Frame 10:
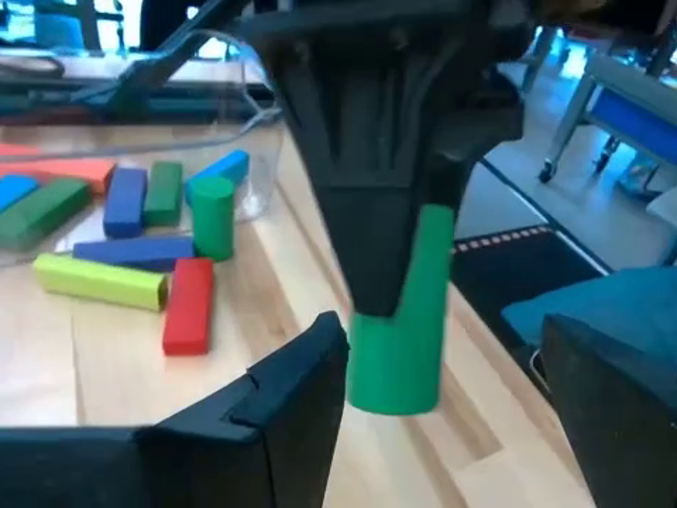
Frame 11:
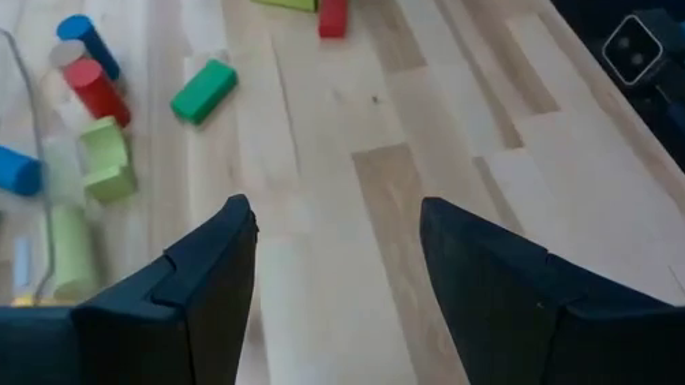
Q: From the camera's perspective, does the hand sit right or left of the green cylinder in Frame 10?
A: Right.
